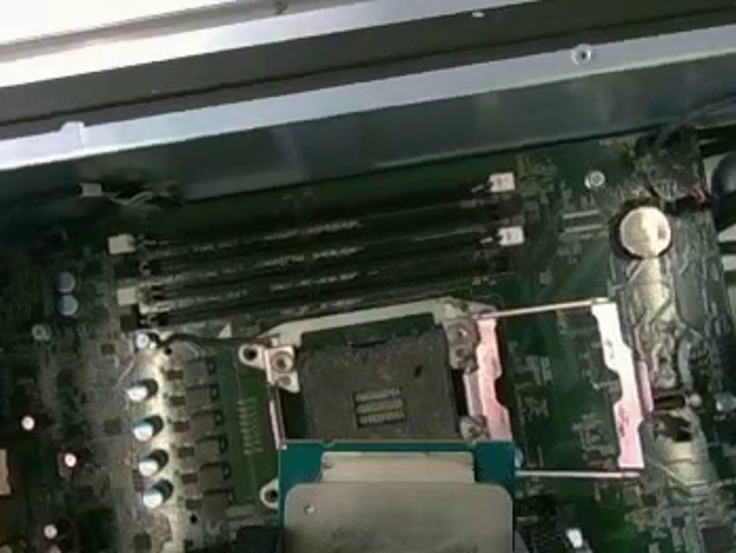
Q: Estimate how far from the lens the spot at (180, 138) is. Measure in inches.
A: 7.3 inches
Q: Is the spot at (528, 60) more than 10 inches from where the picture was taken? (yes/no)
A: no
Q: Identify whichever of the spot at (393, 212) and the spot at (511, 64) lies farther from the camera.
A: the spot at (393, 212)
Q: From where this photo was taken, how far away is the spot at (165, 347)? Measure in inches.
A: 13.0 inches
